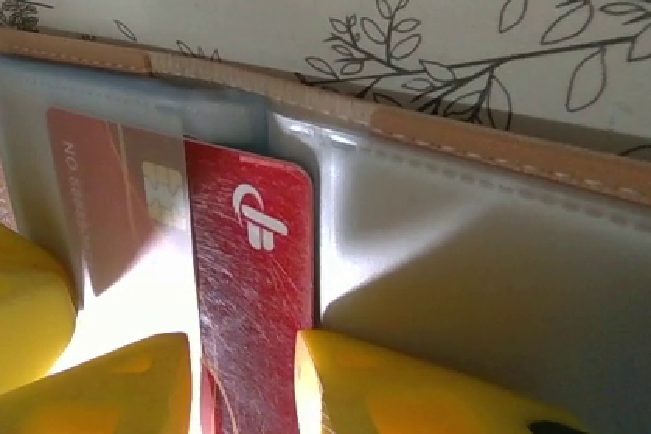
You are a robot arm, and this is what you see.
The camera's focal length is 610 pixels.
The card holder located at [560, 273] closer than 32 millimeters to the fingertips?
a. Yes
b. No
b.
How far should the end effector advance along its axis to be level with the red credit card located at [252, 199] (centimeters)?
0.7 centimeters
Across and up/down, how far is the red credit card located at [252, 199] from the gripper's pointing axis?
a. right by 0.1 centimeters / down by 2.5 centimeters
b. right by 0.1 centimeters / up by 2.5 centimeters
b.
